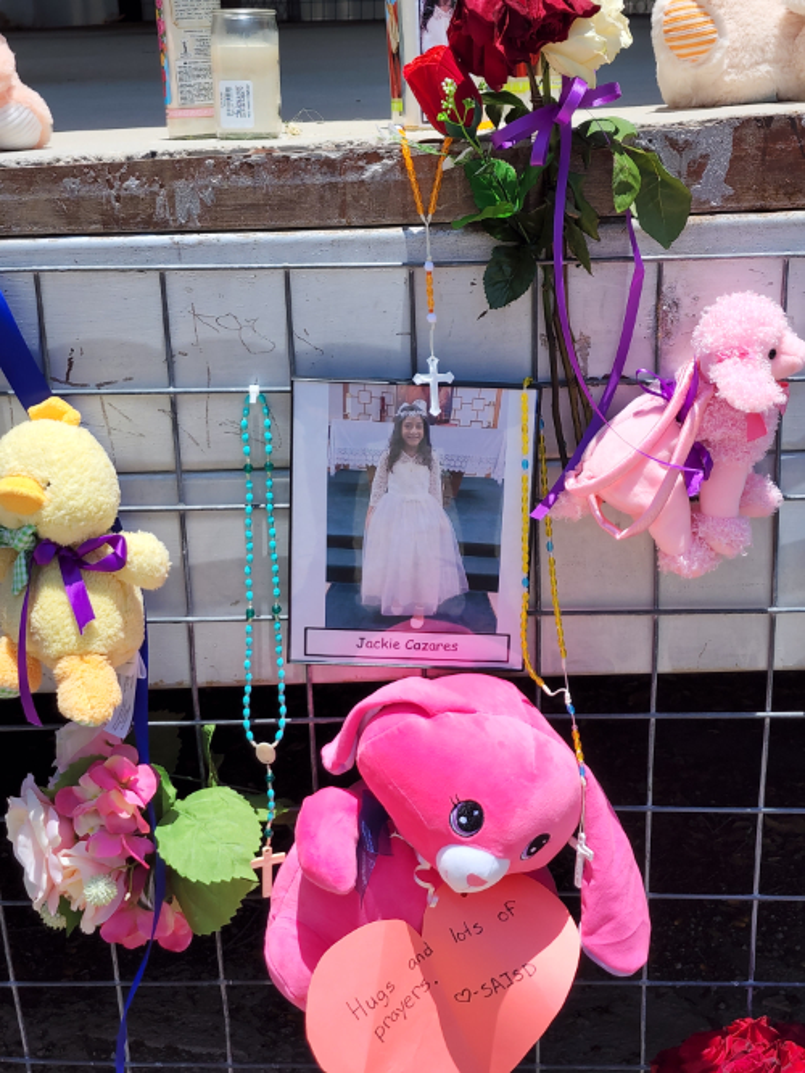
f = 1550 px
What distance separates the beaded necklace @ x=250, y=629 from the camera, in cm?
Its depth is about 141.5 cm.

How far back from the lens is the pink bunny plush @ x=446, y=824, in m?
Depth: 1.275 m.

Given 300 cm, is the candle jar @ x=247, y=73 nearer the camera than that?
yes

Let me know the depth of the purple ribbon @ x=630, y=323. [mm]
Roughly 1321 mm.

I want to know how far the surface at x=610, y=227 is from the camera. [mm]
It's 1334 mm away.

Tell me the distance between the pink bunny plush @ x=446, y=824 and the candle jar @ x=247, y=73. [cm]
Roughly 66.8 cm.

